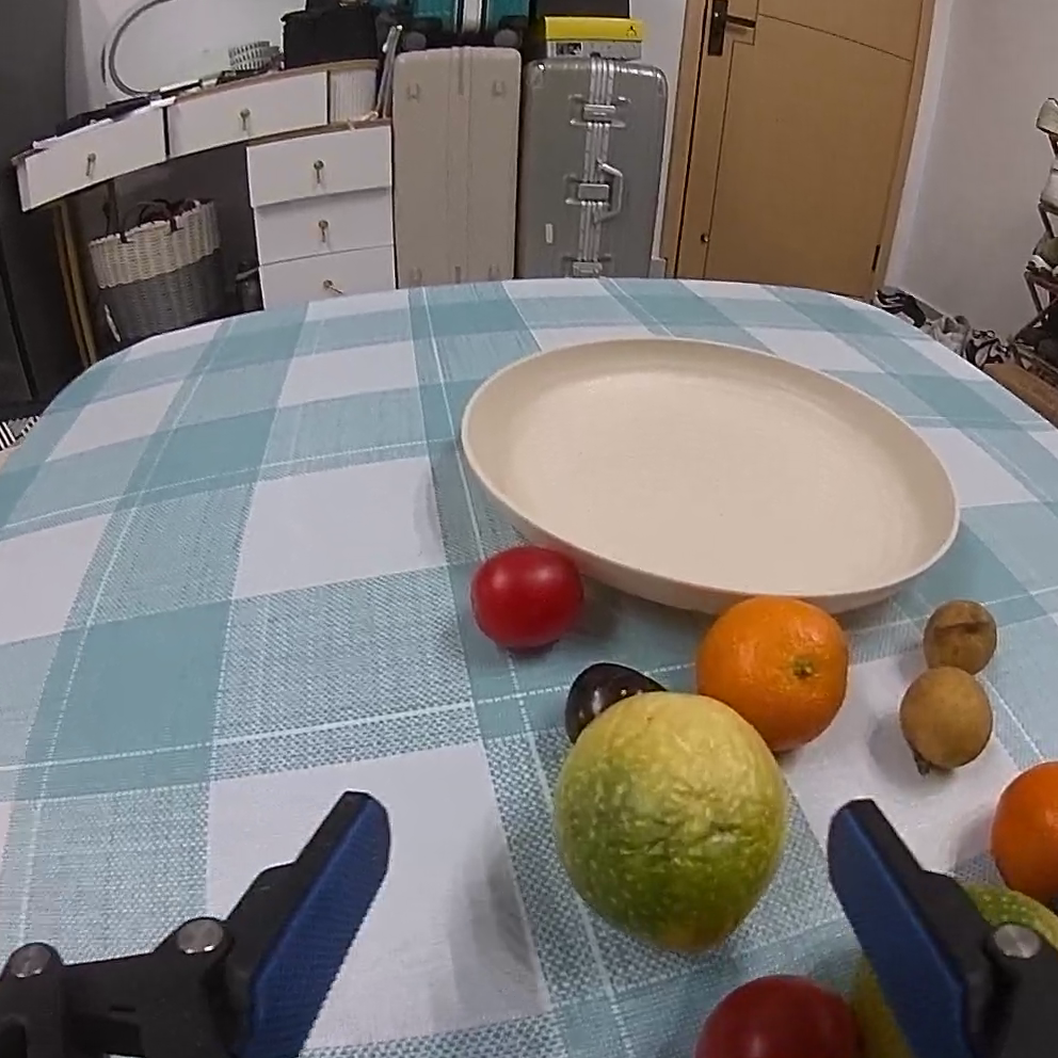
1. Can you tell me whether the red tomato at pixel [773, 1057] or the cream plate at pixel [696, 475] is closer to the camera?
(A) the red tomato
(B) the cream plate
A
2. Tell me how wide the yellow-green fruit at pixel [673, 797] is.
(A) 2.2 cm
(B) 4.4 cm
B
